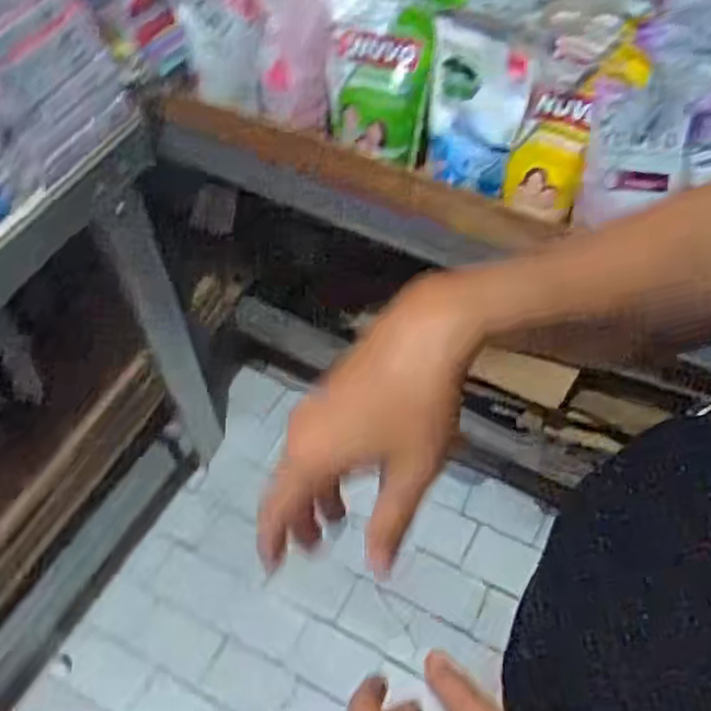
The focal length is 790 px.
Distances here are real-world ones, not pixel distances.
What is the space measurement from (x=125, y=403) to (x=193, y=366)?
14.3cm

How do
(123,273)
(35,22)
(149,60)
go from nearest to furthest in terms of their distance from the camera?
(35,22) < (149,60) < (123,273)

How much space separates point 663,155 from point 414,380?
1.692 feet

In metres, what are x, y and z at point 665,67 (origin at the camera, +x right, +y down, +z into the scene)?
(0.313, -0.291, 0.764)

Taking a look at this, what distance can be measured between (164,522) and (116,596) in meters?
0.151

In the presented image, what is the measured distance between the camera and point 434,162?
886 mm

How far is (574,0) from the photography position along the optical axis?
32.79 inches

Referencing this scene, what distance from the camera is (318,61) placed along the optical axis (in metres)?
0.896

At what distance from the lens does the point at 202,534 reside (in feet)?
5.063

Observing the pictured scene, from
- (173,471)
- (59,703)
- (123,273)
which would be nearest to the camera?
(123,273)

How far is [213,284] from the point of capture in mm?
1450

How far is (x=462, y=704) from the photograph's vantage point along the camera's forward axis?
41.5cm

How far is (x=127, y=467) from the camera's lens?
1.418 metres

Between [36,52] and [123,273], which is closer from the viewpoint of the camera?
[36,52]

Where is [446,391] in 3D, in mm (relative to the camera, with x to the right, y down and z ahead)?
(44, 17, 379)

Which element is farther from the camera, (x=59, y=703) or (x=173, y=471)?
(x=173, y=471)

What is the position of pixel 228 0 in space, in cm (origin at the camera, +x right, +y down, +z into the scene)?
(-14.4, -40.4, 88.4)

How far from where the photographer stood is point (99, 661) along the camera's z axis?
1388 millimetres

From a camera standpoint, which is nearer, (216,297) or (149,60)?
(149,60)

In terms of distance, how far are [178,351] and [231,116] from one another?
50.8 cm

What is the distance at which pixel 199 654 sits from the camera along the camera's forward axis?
4.734 feet

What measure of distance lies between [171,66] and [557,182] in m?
0.521

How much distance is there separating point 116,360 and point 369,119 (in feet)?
2.067
